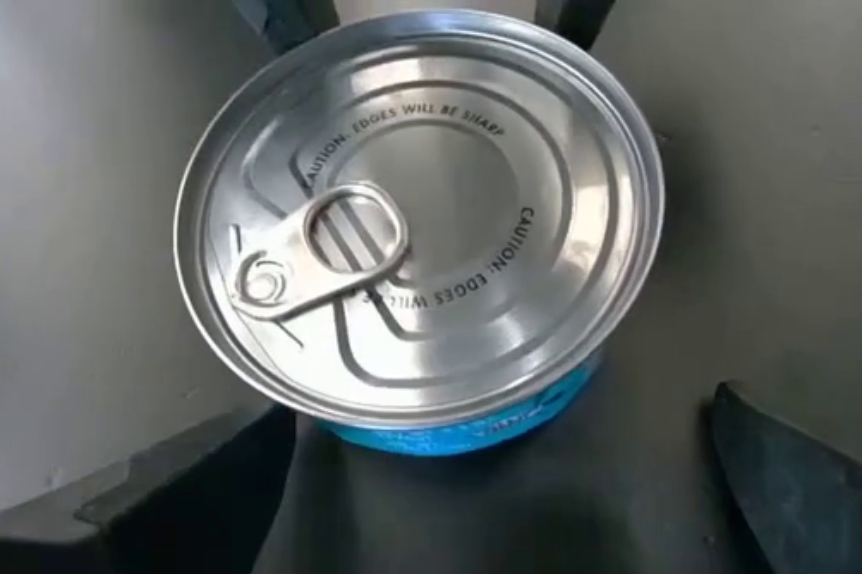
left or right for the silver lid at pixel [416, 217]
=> left
